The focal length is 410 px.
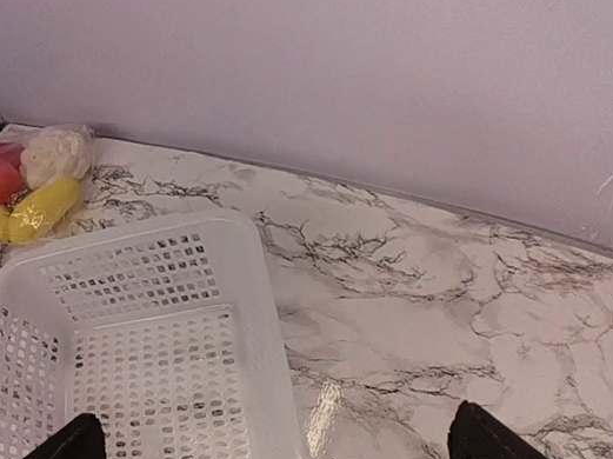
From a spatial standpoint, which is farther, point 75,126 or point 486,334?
point 75,126

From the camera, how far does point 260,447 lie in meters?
0.31

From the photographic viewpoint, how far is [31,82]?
1.882 ft

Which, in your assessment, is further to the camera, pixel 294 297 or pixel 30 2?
pixel 30 2

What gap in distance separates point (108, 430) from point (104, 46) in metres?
0.47

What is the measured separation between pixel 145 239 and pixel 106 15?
0.32m

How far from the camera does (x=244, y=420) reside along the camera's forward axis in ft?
1.05

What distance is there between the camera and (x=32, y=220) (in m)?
0.43

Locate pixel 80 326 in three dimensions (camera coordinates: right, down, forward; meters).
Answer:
(-0.239, 0.104, 0.378)

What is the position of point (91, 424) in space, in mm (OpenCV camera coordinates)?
(-51, 47, 80)

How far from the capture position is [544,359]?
0.34 meters

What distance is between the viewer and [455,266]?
16.11 inches

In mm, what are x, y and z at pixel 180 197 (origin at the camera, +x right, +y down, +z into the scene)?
(-159, -41, 495)

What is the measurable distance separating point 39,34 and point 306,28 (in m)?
0.43

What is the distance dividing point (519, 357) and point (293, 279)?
24.1cm

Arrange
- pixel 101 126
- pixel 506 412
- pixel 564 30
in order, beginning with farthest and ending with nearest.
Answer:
pixel 101 126, pixel 506 412, pixel 564 30

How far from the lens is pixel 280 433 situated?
0.23 meters

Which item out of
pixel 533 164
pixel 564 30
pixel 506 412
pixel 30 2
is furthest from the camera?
pixel 30 2

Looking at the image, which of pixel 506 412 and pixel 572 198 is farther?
pixel 572 198

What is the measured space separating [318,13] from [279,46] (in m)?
0.06

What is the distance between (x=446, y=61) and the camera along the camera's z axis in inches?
13.66

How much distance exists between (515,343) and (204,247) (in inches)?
12.19

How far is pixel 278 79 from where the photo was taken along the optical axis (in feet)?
1.41
